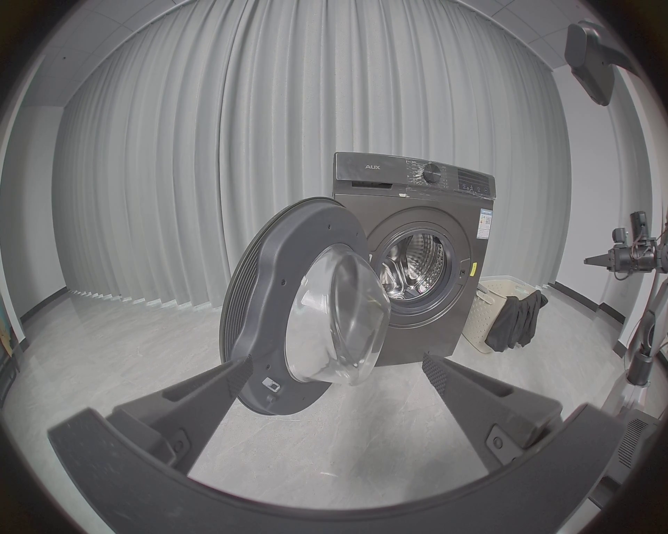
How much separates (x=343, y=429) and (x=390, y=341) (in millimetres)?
378

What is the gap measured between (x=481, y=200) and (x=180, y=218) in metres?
1.591

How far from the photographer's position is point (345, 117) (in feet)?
2.810

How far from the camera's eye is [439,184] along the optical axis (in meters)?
0.490

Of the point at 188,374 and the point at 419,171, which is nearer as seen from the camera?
the point at 419,171

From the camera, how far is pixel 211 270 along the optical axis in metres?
1.075

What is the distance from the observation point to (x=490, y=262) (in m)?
1.217

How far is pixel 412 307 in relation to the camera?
65.6 centimetres

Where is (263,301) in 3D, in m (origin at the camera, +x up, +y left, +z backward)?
(-0.043, 0.085, -0.211)

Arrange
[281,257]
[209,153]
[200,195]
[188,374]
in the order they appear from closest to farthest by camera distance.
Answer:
[281,257] → [188,374] → [209,153] → [200,195]

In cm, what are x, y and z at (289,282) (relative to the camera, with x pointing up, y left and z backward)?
(-2.1, 5.9, -24.0)

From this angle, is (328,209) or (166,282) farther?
(166,282)

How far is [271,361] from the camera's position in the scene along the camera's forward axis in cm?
23.3

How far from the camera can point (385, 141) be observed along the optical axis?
90.2 cm

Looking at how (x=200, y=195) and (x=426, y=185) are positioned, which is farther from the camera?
(x=200, y=195)

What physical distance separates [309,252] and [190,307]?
1.430 meters

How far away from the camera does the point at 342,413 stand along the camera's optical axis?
553 mm

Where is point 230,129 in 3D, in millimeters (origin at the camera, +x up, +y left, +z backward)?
(801, 603, -812)

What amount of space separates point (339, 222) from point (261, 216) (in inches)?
33.24

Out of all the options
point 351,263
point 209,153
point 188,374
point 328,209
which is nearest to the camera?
point 328,209

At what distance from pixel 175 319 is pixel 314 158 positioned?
4.663ft

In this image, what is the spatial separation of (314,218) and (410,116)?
1148 mm

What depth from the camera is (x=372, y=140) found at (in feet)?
3.079
